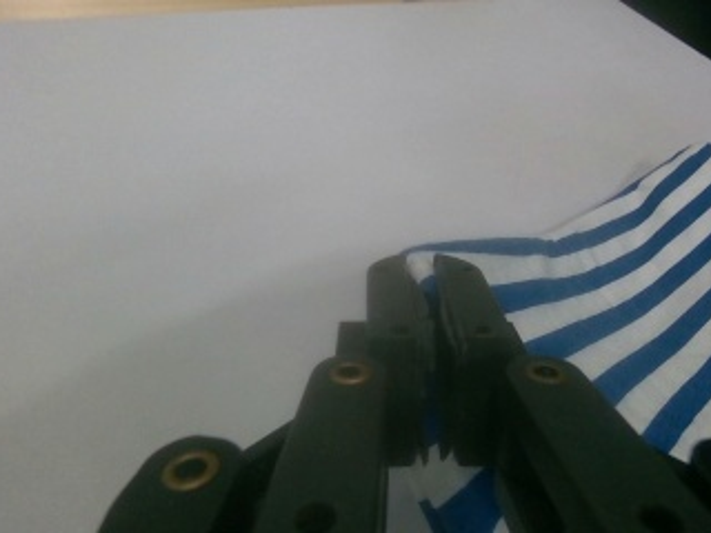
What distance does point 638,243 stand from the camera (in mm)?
229

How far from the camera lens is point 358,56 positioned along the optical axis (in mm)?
294

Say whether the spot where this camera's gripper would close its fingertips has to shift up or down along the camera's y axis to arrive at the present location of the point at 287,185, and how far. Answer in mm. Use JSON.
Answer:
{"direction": "up", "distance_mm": 41}

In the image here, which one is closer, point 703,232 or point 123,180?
point 123,180

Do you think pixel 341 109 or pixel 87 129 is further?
pixel 341 109

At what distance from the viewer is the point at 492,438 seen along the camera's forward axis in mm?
76

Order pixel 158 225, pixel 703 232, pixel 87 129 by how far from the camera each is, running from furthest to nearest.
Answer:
pixel 703 232, pixel 87 129, pixel 158 225

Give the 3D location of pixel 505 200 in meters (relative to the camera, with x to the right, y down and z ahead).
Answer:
(0.075, -0.033, 0.239)

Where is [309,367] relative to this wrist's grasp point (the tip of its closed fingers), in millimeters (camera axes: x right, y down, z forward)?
(-29, 27, 46)

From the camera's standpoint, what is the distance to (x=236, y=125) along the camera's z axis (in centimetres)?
22.6

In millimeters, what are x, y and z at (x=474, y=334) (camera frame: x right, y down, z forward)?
(19, 11, 76)

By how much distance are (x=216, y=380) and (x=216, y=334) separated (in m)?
0.02

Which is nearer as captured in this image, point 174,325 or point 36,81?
point 174,325

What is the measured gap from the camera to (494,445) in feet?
0.25

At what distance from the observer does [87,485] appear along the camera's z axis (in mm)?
124

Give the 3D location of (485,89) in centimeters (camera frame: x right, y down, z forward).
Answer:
(8.4, -11.4, 30.7)

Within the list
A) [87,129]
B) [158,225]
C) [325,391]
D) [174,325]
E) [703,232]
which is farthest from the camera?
[703,232]

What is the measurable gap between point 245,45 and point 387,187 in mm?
126

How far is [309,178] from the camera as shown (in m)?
0.21

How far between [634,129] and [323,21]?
22.4 cm

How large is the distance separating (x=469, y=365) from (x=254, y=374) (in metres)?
0.09

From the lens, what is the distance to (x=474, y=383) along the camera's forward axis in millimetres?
75

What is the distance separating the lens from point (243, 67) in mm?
257

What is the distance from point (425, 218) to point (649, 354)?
108mm

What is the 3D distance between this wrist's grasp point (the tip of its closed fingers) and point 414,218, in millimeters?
107

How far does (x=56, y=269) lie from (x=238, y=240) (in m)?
0.06

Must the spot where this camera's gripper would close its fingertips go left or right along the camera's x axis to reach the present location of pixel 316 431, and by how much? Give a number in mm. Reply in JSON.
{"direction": "left", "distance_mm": 19}
